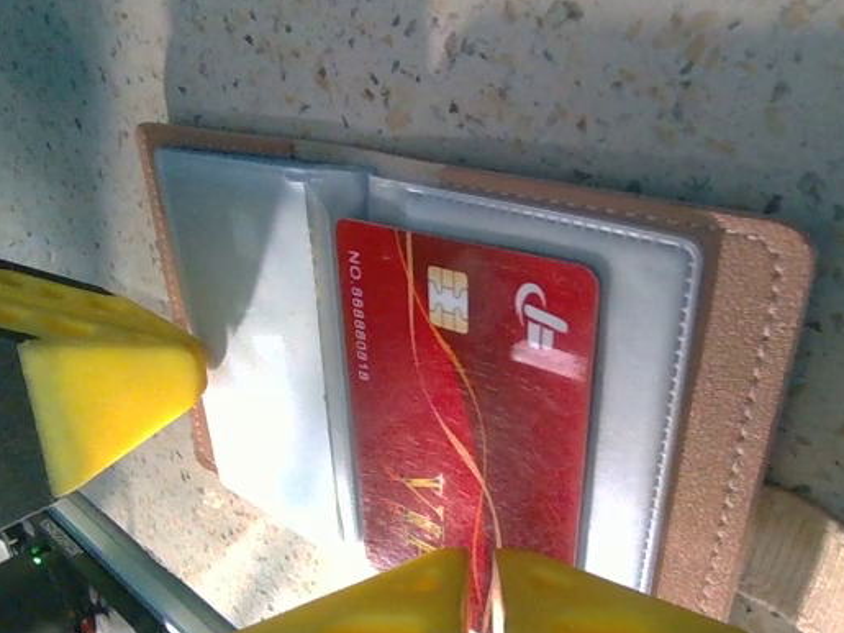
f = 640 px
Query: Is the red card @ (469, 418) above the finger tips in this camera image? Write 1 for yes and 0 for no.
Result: 1
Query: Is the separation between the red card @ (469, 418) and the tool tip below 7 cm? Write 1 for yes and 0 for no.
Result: 1
